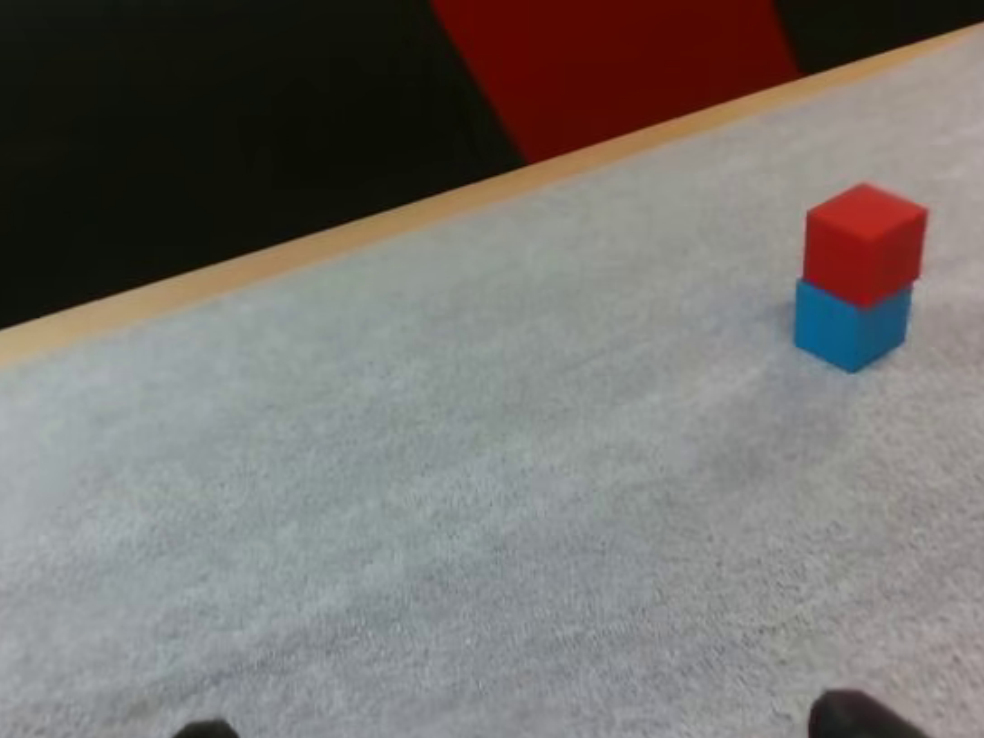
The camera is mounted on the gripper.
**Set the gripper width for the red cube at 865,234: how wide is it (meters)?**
0.050 meters

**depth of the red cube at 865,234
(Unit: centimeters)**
48.0 centimeters

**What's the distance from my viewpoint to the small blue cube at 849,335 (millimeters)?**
518 millimeters

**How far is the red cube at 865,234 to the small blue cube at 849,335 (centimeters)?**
5.5 centimeters

